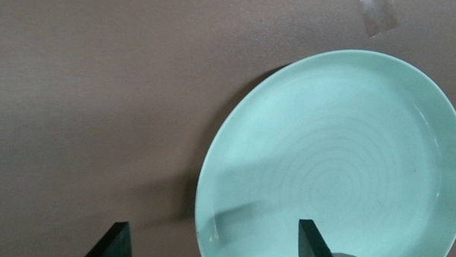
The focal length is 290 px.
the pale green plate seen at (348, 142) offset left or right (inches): right: 3
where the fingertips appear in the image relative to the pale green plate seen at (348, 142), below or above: below
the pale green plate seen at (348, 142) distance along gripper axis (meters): 0.03
